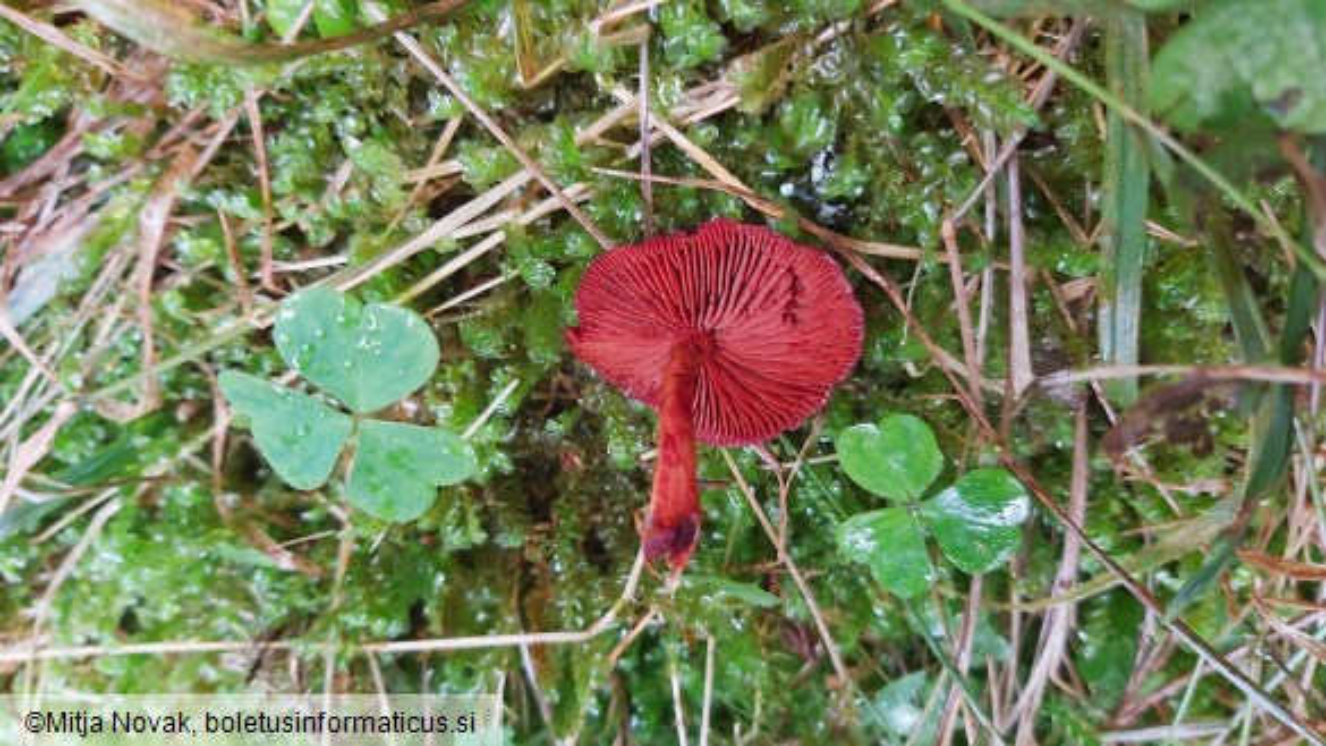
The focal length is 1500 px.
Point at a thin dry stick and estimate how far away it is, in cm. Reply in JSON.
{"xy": [1064, 583], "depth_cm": 17.1}
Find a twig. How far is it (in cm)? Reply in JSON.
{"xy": [792, 572], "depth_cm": 16.9}
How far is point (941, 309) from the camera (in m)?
0.165
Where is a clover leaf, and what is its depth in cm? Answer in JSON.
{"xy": [363, 386], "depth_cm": 16.6}
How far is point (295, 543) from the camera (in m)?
0.183
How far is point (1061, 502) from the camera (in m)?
0.170
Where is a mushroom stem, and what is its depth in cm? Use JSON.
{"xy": [676, 459], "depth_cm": 14.9}
